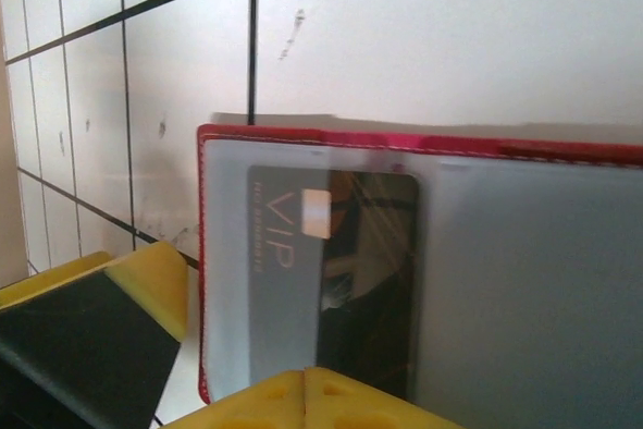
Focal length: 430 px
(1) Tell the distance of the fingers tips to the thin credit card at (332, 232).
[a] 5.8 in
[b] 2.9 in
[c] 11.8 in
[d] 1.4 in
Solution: d
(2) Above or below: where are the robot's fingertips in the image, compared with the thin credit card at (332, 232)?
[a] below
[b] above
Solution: a
